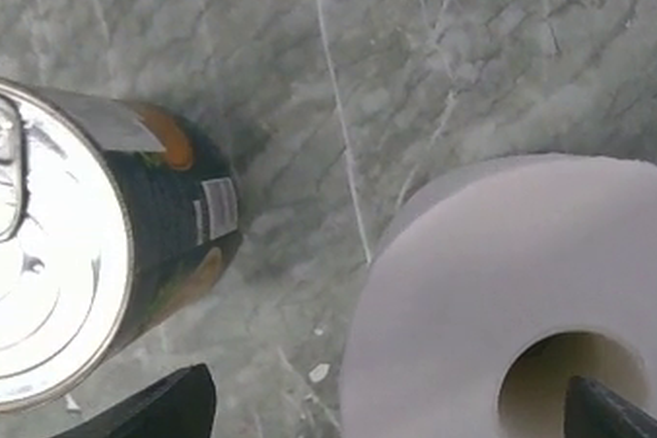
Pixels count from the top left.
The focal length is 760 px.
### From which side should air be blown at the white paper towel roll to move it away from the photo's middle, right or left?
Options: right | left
left

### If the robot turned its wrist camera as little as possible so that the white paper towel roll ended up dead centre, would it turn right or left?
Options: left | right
right

